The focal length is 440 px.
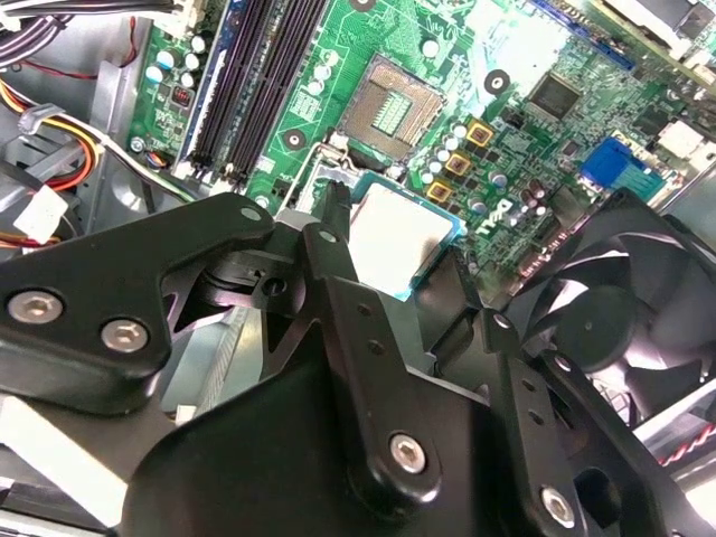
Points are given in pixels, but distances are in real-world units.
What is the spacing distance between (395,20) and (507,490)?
0.199 meters

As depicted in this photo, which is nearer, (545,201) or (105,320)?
(105,320)

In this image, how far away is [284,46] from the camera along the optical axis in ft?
0.677

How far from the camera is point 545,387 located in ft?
0.314

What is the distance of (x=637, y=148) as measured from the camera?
230mm

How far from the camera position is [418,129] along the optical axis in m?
0.228

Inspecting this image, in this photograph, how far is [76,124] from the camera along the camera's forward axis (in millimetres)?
217

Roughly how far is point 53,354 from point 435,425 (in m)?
0.061

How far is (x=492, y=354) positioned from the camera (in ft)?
0.338

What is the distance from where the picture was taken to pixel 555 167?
241mm

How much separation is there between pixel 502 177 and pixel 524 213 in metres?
0.033

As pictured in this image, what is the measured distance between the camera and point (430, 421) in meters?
0.079

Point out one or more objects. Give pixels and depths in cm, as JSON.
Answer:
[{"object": "cpu", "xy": [395, 228], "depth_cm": 14.6}, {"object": "black fan", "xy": [628, 312], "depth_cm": 16.6}, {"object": "open socket", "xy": [385, 106], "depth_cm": 22.2}, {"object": "green motherboard", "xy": [335, 68], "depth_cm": 21.5}, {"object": "long black memory sticks", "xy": [251, 77], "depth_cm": 21.6}]

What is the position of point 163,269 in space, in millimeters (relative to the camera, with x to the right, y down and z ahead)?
(-34, 1, 79)

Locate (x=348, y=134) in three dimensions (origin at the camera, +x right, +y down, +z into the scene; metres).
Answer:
(-0.004, -0.069, 0.232)

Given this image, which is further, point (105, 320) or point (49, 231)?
point (49, 231)

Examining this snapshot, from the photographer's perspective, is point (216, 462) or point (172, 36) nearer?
point (216, 462)

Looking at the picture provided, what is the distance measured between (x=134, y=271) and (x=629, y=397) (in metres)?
0.171
